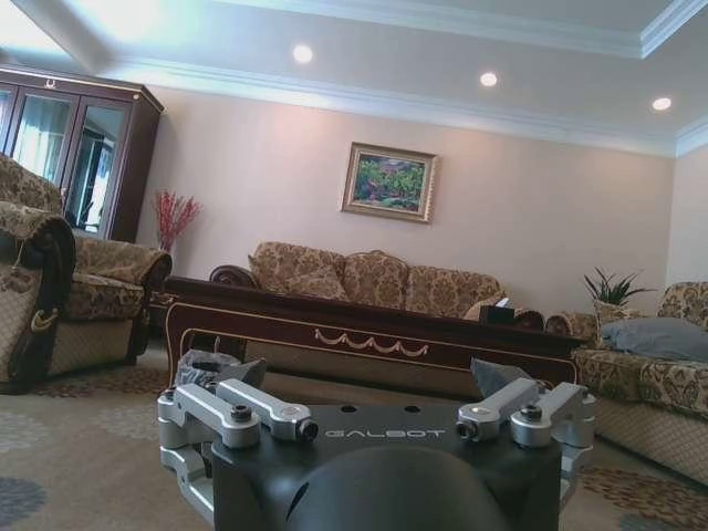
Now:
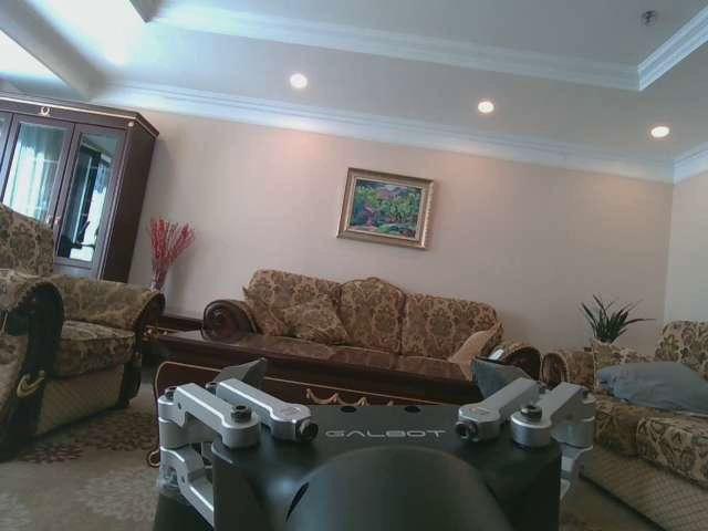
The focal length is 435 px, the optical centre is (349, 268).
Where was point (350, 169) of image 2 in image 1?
[353, 144]
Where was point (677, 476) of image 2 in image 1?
[680, 413]
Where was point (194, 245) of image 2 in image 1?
[198, 218]
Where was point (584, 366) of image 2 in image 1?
[587, 326]
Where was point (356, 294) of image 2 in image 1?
[360, 266]
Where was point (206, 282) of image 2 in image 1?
[211, 255]
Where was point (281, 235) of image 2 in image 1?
[285, 209]
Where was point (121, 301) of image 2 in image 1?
[129, 258]
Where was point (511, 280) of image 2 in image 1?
[514, 253]
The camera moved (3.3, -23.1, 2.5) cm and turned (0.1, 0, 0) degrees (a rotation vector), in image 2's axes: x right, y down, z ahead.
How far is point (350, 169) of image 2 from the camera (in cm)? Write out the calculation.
Match in image 1: (353, 144)
Lens distortion: small
Without the rotation = (353, 144) rotated by (-0.1, 0, 0) degrees = (353, 145)
Disparity in y = 145 - 169 = -24 px
Pixels from centre = 145 - 268 = -123 px
Depth = (focal length * move down - pixels from centre * move ahead) / disparity = (435 * (-23.1) - (-123) * 2.5) / (-24) = (-10048.5 - (-307.5)) / (-24) = -9741 / (-24) = 405.9 cm
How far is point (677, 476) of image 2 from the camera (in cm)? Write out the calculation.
Match in image 1: (680, 413)
Lens distortion: small
Without the rotation = (680, 413) rotated by (-0.1, 0, 0) degrees = (680, 414)
Disparity in y = 414 - 476 = -62 px
Pixels from centre = 414 - 268 = 146 px
Depth = (focal length * move down - pixels from centre * move ahead) / disparity = (435 * (-23.1) - 146 * 2.5) / (-62) = (-10048.5 - 365) / (-62) = -10413.5 / (-62) = 168.0 cm
